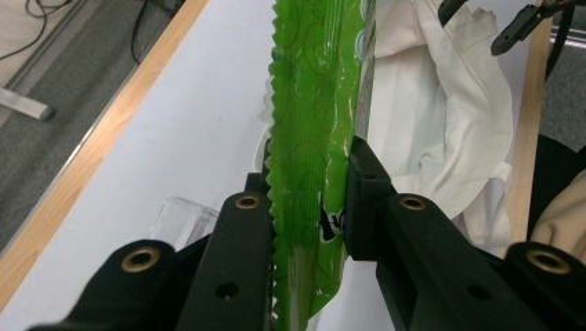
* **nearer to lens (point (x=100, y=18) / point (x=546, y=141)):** point (x=546, y=141)
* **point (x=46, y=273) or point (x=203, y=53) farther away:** point (x=203, y=53)
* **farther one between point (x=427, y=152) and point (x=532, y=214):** point (x=532, y=214)
